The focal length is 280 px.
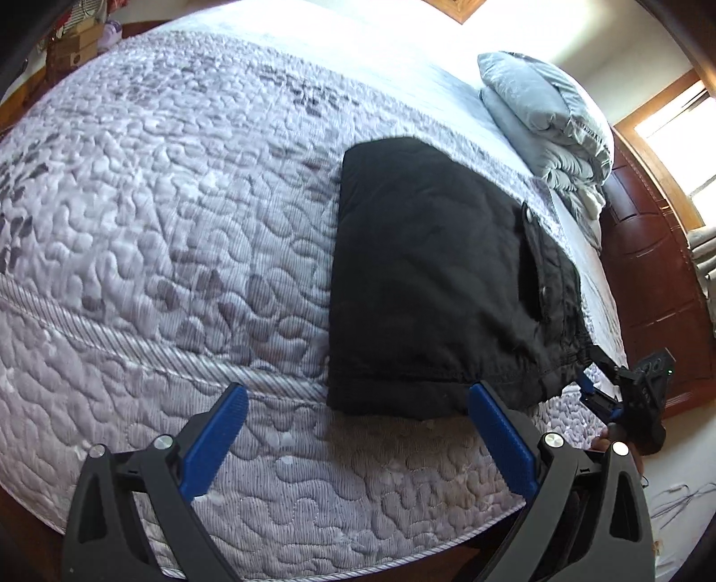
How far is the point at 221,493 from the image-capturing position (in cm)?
12.0

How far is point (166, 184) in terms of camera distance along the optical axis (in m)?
0.168

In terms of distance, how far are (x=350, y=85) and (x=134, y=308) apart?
0.555m

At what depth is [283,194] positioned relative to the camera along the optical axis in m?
0.223

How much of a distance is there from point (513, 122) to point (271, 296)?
1.198 meters

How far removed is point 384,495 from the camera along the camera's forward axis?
6.66 inches

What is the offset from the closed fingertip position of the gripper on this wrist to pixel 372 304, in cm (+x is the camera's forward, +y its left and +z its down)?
(3.5, -0.9, -3.4)

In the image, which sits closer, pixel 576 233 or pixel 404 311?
pixel 404 311

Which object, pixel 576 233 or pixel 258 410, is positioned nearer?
pixel 258 410

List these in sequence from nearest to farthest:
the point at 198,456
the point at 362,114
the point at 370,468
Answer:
1. the point at 198,456
2. the point at 370,468
3. the point at 362,114

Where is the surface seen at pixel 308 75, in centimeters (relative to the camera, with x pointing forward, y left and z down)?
(37.2, 9.1, -42.3)

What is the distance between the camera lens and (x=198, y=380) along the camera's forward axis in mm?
145

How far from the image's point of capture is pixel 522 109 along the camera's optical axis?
0.727 meters

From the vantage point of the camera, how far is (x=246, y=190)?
20.6 cm

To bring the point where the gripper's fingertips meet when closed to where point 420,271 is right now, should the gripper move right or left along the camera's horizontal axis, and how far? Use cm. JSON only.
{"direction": "right", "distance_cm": 3.9}

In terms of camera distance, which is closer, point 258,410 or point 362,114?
point 258,410

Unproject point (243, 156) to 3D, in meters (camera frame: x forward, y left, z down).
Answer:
(0.219, 0.109, -0.141)

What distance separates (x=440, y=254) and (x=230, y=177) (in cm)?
18.6

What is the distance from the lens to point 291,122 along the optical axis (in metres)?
0.276

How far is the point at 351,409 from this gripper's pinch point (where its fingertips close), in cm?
4.2

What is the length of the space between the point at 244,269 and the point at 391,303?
103 mm

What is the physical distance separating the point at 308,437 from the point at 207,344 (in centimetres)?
8.9

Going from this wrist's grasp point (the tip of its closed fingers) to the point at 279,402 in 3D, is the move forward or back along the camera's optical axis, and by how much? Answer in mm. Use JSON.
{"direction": "forward", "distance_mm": 35}

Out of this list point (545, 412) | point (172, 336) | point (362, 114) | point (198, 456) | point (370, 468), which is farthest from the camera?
point (362, 114)

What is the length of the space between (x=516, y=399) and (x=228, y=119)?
0.396m

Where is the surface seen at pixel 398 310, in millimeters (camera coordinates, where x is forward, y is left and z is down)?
(160, -24, 4)

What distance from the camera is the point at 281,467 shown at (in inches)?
5.78
